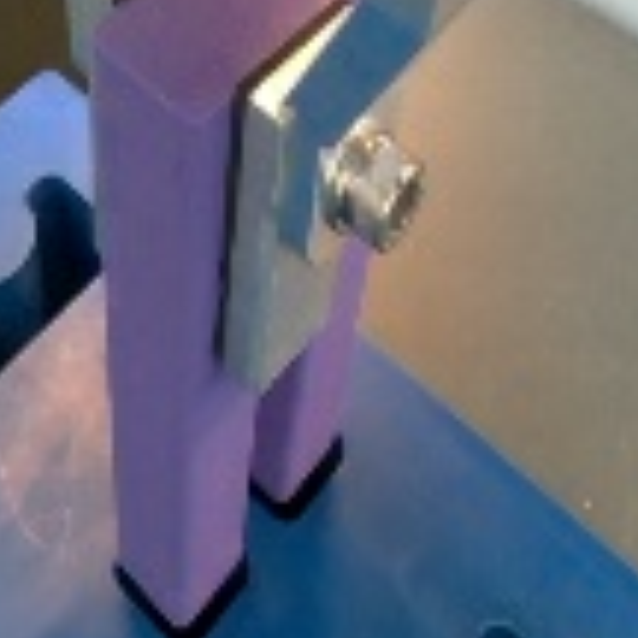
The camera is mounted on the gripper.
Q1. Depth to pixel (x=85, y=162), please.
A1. 9.9 inches.

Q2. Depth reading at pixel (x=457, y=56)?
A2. 14.5 inches.

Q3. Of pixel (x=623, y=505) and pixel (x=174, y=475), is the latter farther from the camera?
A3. Nope.

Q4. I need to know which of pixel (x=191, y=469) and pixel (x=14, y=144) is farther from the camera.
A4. Pixel (x=14, y=144).

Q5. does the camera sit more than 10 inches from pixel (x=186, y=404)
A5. Nope.

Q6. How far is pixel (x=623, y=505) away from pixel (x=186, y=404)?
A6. 6.8 inches.

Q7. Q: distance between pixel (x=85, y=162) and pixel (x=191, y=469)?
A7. 4.7 inches.

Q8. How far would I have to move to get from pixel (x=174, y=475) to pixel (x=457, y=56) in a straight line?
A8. 9.6 inches.

